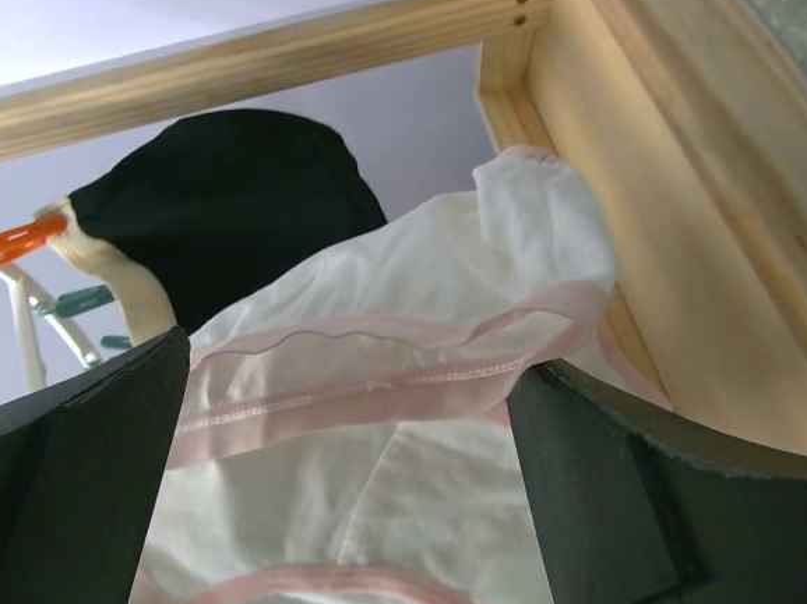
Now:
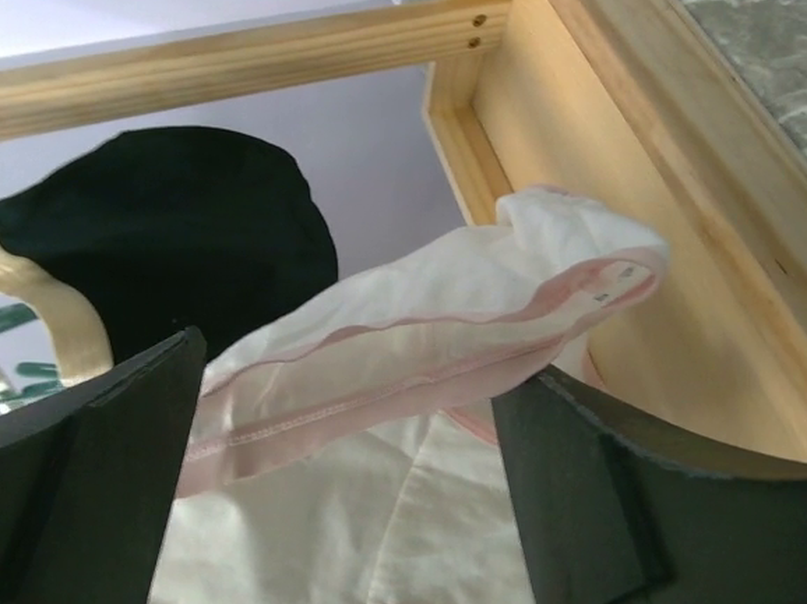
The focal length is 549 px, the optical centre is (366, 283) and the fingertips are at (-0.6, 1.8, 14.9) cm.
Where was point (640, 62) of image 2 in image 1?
[664, 32]
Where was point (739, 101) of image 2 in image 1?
[773, 66]
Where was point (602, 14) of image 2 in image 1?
out of view
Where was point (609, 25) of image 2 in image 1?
out of view
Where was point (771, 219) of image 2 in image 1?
[795, 193]
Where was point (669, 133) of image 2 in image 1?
[689, 106]
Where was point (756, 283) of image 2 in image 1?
[771, 260]
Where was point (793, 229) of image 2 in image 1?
out of view
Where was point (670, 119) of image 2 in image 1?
[692, 91]
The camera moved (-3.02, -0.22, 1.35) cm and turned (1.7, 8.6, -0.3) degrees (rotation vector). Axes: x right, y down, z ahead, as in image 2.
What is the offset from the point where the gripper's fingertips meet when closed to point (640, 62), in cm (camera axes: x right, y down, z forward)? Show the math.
Match in image 1: (664, 32)
Lens distortion: small
Corrected for the turn = (664, 32) rotated by (-1.7, -8.6, 0.3) degrees = (563, 68)
Disparity in x = 563 - 640 = -77 px
Pixels from centre = 563 - 366 = 197 px
Depth = (focal length · move right - pixels from centre · move ahead) / disparity = (549 · (-3.02) - 197 · 1.35) / (-77) = (-1657.98 - 265.95) / (-77) = -1923.93 / (-77) = 25.0 cm
Right of the camera ≈ 12.6 cm
Down from the camera ≈ -10.3 cm
Offset = (right, down, depth) - fingertips = (12.6, -10.3, 25.0) - (-0.6, 1.8, 14.9) = (13.2, -12.1, 10.1) cm
Between the fingers? no
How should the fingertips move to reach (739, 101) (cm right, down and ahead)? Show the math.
Match in image 1: (773, 66)
Lens distortion: small
Corrected for the turn = (773, 66) rotated by (-1.7, -8.6, 0.3) degrees = (655, 105)
Disparity in x = 655 - 739 = -84 px
Pixels from centre = 655 - 366 = 289 px
Depth = (focal length · move right - pixels from centre · move ahead) / disparity = (549 · (-3.02) - 289 · 1.35) / (-84) = (-1657.98 - 390.15) / (-84) = -2048.13 / (-84) = 24.4 cm
Right of the camera ≈ 16.8 cm
Down from the camera ≈ -8.3 cm
Offset = (right, down, depth) - fingertips = (16.8, -8.3, 24.4) - (-0.6, 1.8, 14.9) = (17.4, -10.1, 9.5) cm
Between the fingers? no
